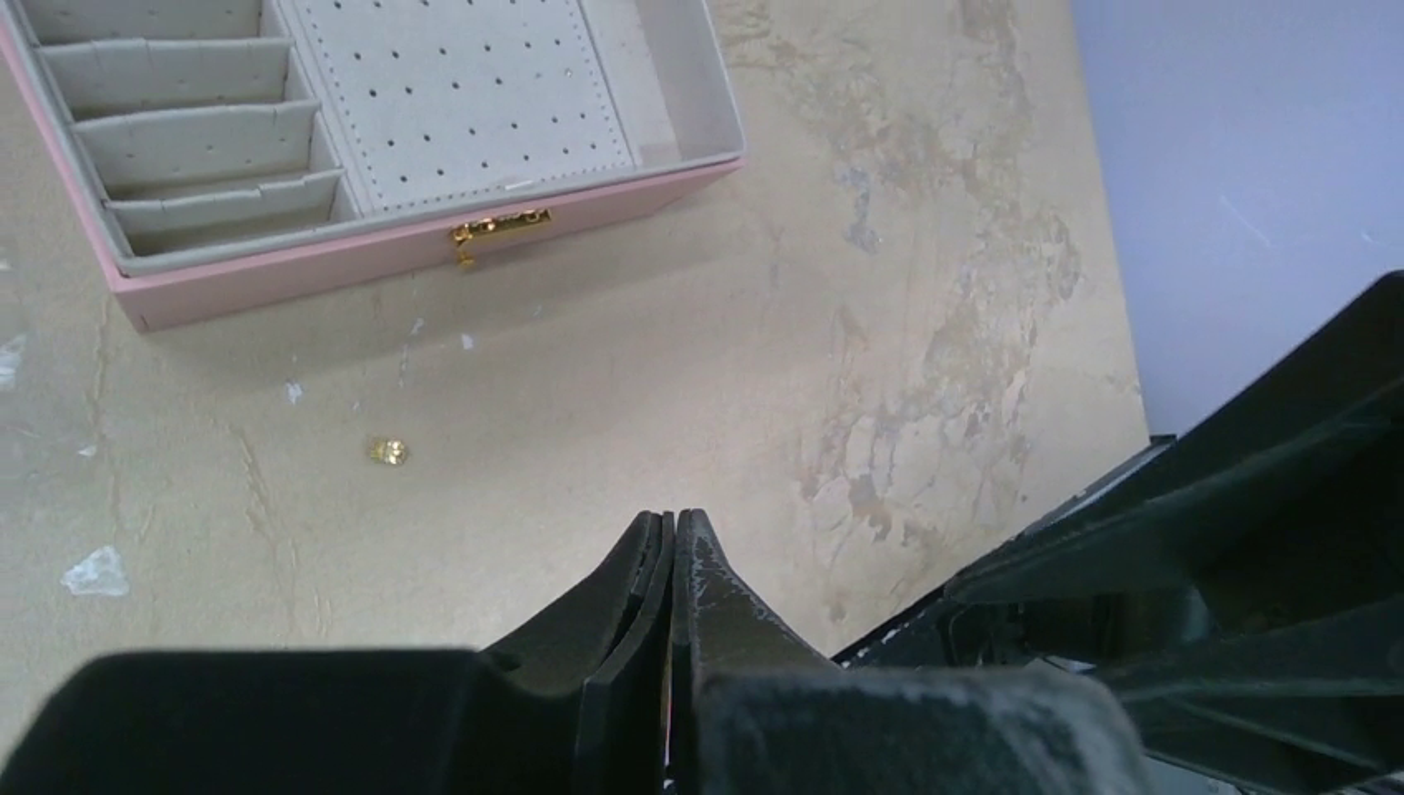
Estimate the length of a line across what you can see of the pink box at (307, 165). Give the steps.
Physical size ≈ 22.2 cm
Endpoints: (58, 165), (739, 165)
Size in pixels = 739 − 58 = 681 px
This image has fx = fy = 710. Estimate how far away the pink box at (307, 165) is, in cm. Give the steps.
Depth = focal length × physical size / size in pixels = 710 × 22.2 / 681 = 23.1 cm
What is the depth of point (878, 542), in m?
0.463
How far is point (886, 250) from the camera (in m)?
0.483
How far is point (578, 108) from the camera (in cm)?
27.0
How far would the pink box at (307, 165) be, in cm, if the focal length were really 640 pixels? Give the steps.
Depth = focal length × physical size / size in pixels = 640 × 22.2 / 681 = 20.9 cm
